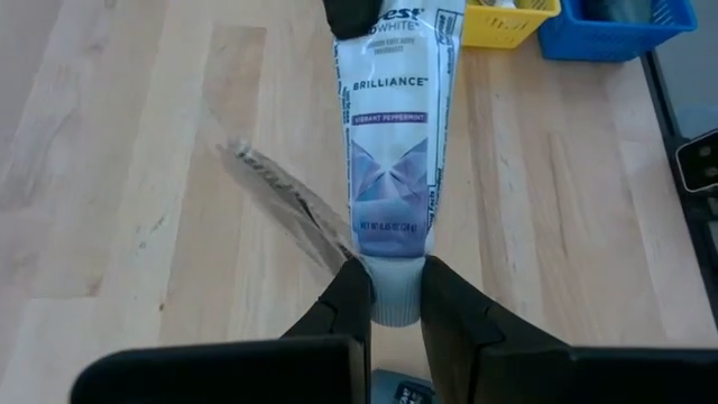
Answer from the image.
> Which is more close to camera, the spot at <570, 111> or the white toothpaste tube at <390, 146>?
The white toothpaste tube at <390, 146>.
> The spot at <479, 117> — depth, in mm?
About 325mm.
> If I'm looking through this camera, how far away is the spot at <571, 92>, in mm?
About 340mm.
> Give me the range from the camera to the spot at <666, 37>. Answer in mm.
About 310mm.
> What's the depth of the spot at <632, 55> in this frame, in mm?
About 340mm.
> For this image, determine the depth of the spot at <576, 208>. Answer in mm.
About 303mm.
> how far away is the spot at <250, 113> from the camera in this shot
Answer in mm.
About 308mm.
